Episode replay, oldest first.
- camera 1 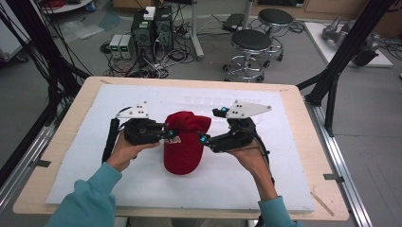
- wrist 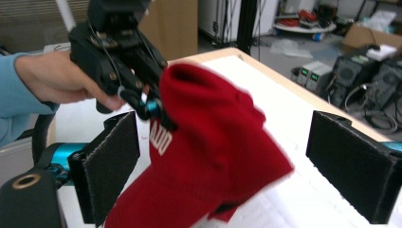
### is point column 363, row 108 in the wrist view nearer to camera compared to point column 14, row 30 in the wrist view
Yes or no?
Yes

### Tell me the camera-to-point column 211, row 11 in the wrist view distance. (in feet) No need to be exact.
7 ft

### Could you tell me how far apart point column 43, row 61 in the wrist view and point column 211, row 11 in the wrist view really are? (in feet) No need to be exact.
7 ft

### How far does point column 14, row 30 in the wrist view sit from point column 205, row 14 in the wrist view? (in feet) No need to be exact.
6 ft

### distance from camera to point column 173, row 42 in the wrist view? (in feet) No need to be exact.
7 ft

